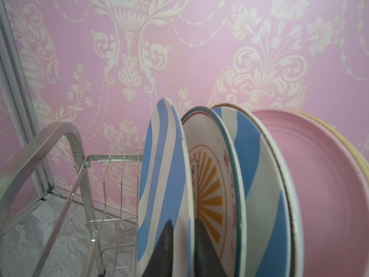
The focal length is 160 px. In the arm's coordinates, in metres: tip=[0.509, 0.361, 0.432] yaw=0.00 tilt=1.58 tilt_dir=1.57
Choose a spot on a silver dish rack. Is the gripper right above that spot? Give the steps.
Silver dish rack: pixel (29, 159)
Where the gripper would land: (181, 228)
Offset right in the picture ≈ -0.120 m
Offset up in the picture ≈ 0.043 m
Picture right, in the arm's axes = (cos(yaw), sin(yaw)) = (cos(0.00), sin(0.00)) = (1.000, 0.000)
Picture up, in the arm's axes = (-sin(yaw), cos(yaw)) = (0.000, 1.000)
Move = offset right × picture right + offset up × picture up = -0.120 × (1.000, 0.000) + 0.043 × (0.000, 1.000) = (-0.120, 0.043) m
Target = tip + move = (0.509, 0.361) + (-0.120, 0.043) = (0.389, 0.404) m
Length of the move = √((-0.120)² + 0.043²) = 0.127 m
Lined up (within 0.02 m)? 0.127 ≥ 0.02, so no
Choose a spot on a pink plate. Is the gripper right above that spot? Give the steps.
Pink plate: pixel (322, 182)
Where the gripper would land: (181, 228)
Offset right in the picture ≈ 0.130 m
Offset up in the picture ≈ 0.049 m
Picture right, in the arm's axes = (cos(yaw), sin(yaw)) = (cos(0.00), sin(0.00)) = (1.000, 0.000)
Picture up, in the arm's axes = (-sin(yaw), cos(yaw)) = (0.000, 1.000)
Move = offset right × picture right + offset up × picture up = 0.130 × (1.000, 0.000) + 0.049 × (0.000, 1.000) = (0.130, 0.049) m
Target = tip + move = (0.509, 0.361) + (0.130, 0.049) = (0.639, 0.410) m
Length of the move = √(0.130² + 0.049²) = 0.139 m
Lined up (within 0.02 m)? 0.139 ≥ 0.02, so no
